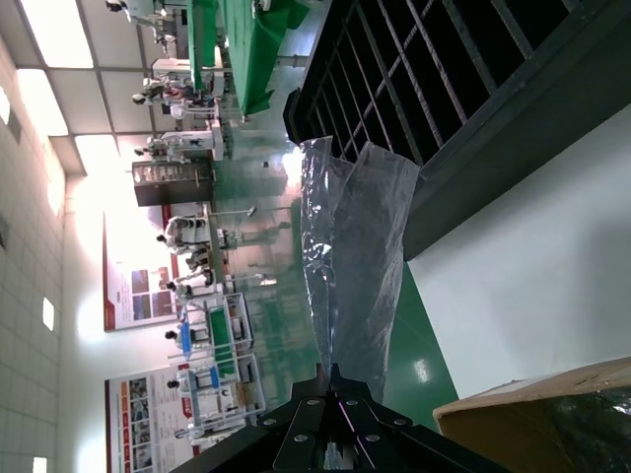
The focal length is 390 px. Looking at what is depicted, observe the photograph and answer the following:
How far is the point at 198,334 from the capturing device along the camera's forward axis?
6.427 m

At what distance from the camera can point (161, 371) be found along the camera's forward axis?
6.509 metres

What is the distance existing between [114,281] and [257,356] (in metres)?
2.896

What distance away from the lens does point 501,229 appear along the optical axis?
1.601ft

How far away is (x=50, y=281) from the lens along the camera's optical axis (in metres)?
6.371

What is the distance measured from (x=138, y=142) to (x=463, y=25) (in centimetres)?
807.7

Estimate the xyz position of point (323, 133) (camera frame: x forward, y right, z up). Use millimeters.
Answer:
(654, 19, 171)

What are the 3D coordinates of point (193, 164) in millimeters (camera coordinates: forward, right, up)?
(6956, -2144, 1270)

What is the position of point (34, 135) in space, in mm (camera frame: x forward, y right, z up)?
(6339, -4621, 1644)

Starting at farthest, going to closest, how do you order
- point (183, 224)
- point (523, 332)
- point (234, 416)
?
point (234, 416) > point (183, 224) > point (523, 332)

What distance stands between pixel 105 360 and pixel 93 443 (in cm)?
126.4

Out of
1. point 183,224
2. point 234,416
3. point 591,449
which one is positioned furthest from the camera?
point 234,416

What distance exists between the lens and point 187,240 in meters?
4.750

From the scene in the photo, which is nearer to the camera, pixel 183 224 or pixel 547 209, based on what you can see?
pixel 547 209

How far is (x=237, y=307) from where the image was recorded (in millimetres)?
6583

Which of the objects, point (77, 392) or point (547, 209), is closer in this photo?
point (547, 209)

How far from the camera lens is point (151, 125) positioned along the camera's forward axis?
23.635 feet

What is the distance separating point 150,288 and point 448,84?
283.92 inches

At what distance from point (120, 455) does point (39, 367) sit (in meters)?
1.874

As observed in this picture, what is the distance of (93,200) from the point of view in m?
7.341

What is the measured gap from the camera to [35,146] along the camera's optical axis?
6.376m

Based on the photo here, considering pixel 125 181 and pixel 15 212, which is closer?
pixel 15 212

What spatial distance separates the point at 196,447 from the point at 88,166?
18.445 feet
